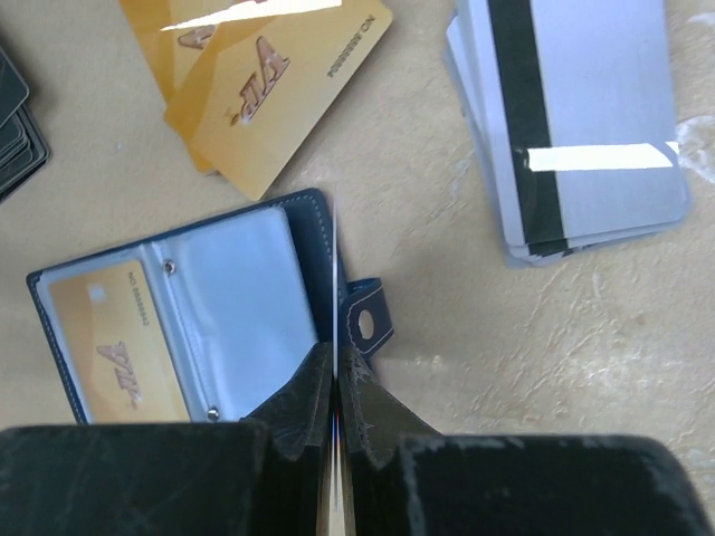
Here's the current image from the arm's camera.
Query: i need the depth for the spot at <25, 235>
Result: About 9.2 inches
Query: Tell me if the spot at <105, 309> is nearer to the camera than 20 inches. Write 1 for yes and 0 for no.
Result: 1
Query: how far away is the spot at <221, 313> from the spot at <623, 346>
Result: About 6.2 inches
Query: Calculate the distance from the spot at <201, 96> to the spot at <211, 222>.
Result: About 1.9 inches
